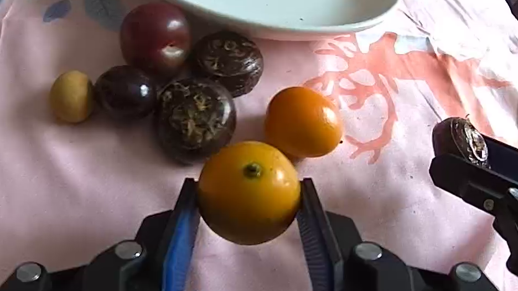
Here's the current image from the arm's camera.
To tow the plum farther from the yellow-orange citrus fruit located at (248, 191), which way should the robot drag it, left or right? left
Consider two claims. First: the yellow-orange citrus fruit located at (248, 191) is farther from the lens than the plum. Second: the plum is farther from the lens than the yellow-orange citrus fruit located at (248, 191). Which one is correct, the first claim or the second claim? the second claim
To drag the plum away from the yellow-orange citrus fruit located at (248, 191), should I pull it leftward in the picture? yes
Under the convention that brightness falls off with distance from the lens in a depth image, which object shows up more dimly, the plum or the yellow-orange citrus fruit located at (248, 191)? the plum
